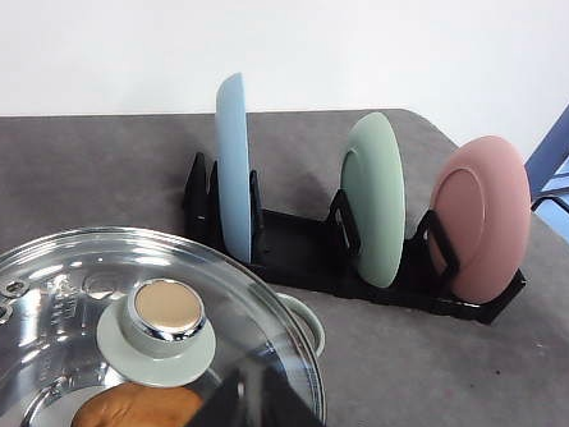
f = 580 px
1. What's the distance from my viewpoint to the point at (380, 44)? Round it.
103 centimetres.
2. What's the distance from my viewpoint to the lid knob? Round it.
32 centimetres from the camera.
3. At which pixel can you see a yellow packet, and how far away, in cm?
I can't see the yellow packet here.
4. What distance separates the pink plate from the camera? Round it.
Its depth is about 65 centimetres.
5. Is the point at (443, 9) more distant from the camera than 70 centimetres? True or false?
true
